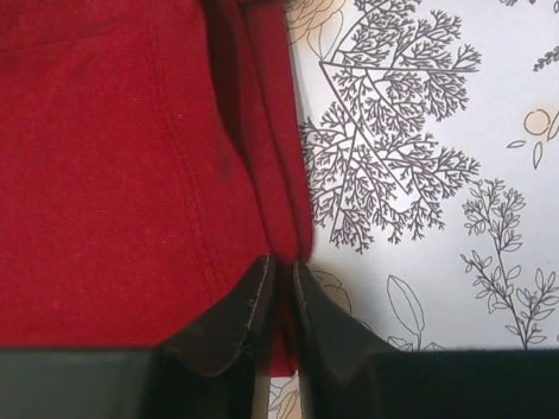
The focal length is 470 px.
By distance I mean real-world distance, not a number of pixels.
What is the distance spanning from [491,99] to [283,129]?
64 millimetres

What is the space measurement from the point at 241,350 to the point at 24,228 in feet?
0.407

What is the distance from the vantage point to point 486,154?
13.9 cm

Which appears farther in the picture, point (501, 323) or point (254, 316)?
point (501, 323)

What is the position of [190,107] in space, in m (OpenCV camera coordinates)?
(-0.029, -0.033, 0.150)

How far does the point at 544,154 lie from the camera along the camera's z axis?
0.136 m

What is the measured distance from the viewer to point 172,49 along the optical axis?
149 mm

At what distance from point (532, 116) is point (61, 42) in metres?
0.154

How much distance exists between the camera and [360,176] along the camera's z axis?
147mm

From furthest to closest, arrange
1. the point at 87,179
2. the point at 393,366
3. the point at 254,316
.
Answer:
1. the point at 87,179
2. the point at 254,316
3. the point at 393,366

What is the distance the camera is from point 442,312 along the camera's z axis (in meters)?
0.145

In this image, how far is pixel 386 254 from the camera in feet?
0.483

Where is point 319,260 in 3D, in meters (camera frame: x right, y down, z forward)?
(0.013, 0.017, 0.152)

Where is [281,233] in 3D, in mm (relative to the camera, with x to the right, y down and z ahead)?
(1, 8, 149)

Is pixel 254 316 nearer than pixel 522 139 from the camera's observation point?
Yes

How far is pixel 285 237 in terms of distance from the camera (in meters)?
0.149

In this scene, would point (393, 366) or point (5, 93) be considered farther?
point (5, 93)

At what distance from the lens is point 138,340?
16.2 centimetres

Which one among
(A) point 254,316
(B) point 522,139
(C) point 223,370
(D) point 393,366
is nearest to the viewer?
(D) point 393,366

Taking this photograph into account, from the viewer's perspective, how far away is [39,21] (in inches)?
6.22

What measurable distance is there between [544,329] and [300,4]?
12.6 cm

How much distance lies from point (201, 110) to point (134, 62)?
0.028 meters

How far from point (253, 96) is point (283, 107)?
1.0 cm
